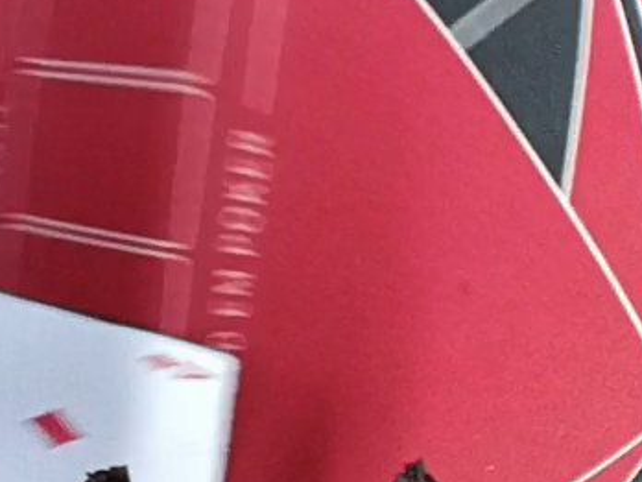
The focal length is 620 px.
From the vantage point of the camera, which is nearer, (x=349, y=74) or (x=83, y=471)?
(x=349, y=74)

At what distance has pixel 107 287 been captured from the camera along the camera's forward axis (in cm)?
13.7

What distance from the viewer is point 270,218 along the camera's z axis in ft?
0.430

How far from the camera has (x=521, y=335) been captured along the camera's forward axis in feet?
0.426

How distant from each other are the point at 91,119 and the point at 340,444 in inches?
3.67

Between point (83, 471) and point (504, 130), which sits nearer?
point (504, 130)

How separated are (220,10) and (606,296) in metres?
0.104

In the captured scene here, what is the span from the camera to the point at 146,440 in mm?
141

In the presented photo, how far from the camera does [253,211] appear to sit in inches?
5.16

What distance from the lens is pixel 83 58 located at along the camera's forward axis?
129 mm

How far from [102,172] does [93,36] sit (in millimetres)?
31

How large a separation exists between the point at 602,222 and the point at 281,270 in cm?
7.0

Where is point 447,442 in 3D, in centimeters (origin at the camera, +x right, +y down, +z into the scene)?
(2.9, 4.6, 13.5)

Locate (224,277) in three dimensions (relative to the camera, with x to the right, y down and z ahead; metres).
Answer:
(-0.021, 0.008, 0.134)

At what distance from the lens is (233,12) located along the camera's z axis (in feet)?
0.409

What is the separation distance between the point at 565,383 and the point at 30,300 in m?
0.127

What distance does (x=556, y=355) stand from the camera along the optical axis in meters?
0.130

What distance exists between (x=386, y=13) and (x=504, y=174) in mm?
41

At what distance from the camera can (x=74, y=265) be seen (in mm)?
137

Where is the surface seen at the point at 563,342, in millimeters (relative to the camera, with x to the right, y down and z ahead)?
(53, 23, 129)
